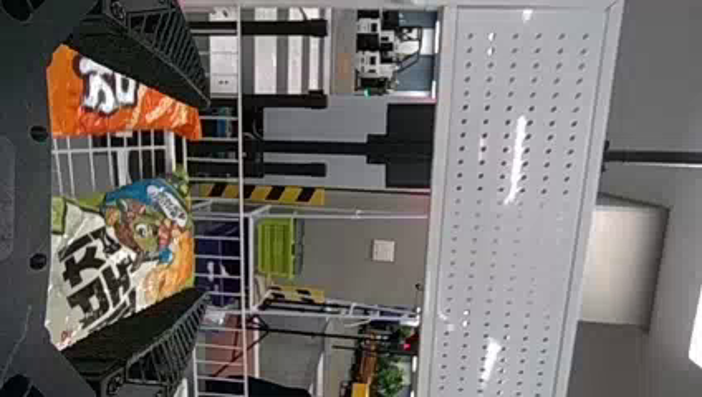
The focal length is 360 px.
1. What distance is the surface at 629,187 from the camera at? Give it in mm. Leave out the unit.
2229
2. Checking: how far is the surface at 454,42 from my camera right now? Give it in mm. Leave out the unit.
410
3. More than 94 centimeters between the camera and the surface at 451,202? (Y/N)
N
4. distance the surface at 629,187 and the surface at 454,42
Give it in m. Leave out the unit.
2.446
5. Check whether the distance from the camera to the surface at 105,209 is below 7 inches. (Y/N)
N
